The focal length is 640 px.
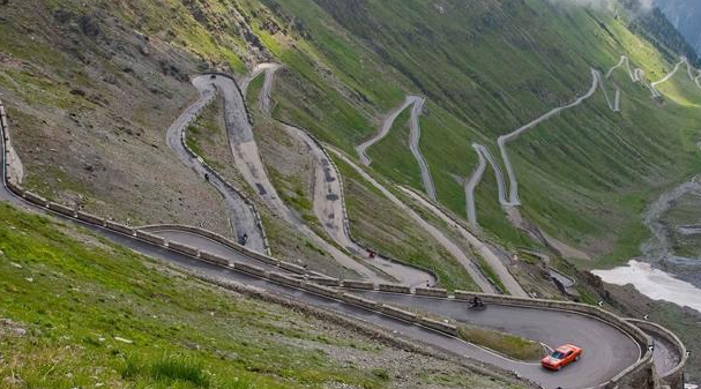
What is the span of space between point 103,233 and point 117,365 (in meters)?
39.1

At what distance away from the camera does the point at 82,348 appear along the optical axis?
19622 mm

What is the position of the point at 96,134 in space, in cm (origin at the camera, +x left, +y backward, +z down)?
(2966, -7528, -701)

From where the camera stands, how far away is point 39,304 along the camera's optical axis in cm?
2597

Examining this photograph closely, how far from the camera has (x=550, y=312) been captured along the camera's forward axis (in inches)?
2334

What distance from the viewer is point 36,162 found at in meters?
62.1

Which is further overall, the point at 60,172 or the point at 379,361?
the point at 60,172

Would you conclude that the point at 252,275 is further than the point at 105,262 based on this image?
Yes

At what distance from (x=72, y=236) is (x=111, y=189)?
22432mm

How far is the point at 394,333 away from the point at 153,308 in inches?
765

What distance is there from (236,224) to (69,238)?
103 feet

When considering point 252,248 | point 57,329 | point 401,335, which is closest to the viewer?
point 57,329

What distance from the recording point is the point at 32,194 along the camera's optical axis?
54978 mm

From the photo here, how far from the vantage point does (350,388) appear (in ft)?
93.8

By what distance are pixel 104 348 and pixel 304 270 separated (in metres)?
39.5

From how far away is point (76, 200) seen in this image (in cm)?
5947

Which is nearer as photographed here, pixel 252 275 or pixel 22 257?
pixel 22 257

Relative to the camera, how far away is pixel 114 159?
70751mm

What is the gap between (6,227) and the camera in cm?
3636

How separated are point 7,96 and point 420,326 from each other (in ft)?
177

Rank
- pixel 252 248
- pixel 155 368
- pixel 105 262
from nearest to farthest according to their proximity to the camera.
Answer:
pixel 155 368, pixel 105 262, pixel 252 248

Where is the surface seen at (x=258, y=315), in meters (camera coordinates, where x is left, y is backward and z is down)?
(5.88, -40.95, 7.72)

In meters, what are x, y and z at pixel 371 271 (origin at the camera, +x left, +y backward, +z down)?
(-2.40, -74.11, 8.92)
